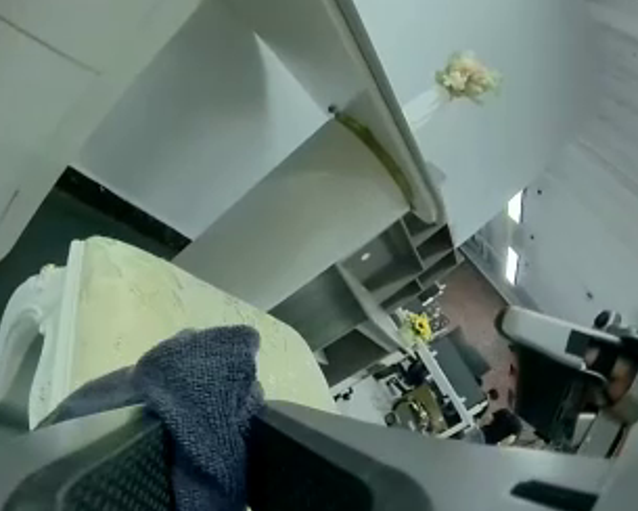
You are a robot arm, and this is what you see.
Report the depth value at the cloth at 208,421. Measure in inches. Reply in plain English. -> Relative to the camera, the cloth at 208,421 sits at a depth of 3.5 in.
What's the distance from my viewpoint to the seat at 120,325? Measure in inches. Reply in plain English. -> The seat at 120,325 has a depth from the camera of 7.7 in.
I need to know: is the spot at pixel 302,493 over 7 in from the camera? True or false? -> false
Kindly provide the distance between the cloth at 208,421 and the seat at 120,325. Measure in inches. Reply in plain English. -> The seat at 120,325 lies at a distance from the cloth at 208,421 of about 6.0 in.
